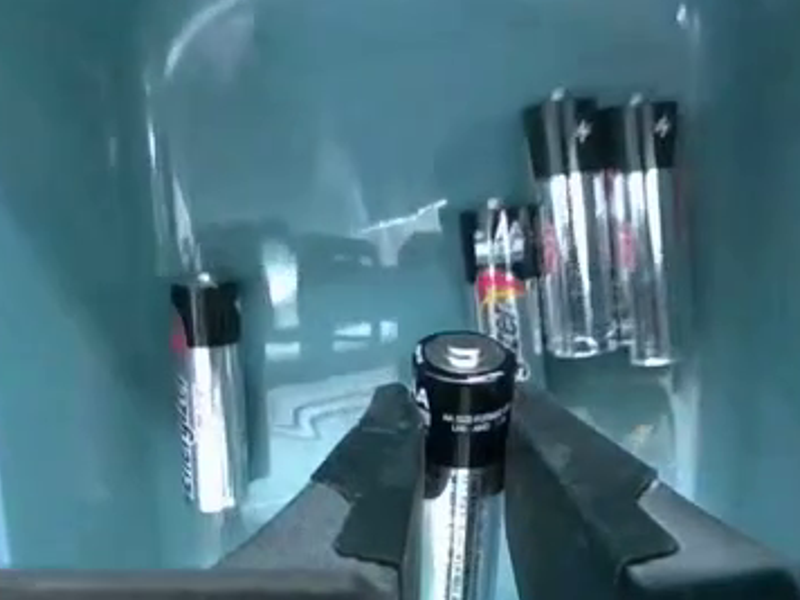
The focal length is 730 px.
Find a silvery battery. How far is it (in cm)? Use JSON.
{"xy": [569, 158], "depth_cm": 14.4}
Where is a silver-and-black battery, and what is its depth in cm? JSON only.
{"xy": [639, 124], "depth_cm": 14.2}
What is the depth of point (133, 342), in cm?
16.1
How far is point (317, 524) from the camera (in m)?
0.07
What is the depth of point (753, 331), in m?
0.15
